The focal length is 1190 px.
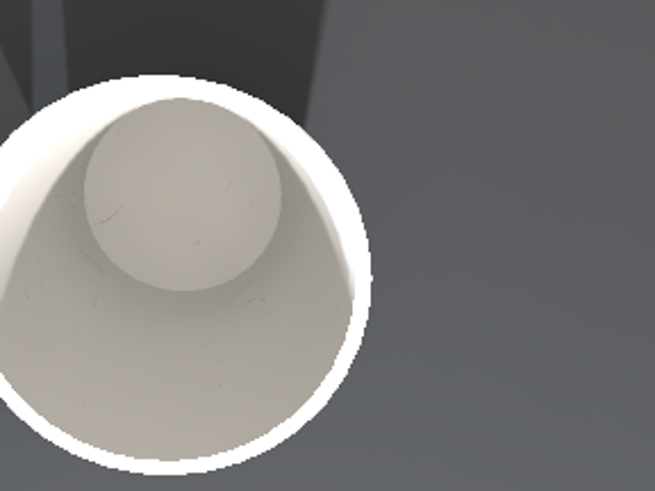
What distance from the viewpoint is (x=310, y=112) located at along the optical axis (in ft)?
1.006

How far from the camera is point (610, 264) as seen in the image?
1.059 feet

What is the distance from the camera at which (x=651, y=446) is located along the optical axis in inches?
13.29

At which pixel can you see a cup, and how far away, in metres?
(162, 276), 0.311 metres

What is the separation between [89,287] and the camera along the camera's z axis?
28.9cm

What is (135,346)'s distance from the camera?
0.921ft

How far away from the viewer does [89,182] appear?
30.3 centimetres

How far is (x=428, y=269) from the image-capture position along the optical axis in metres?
0.320
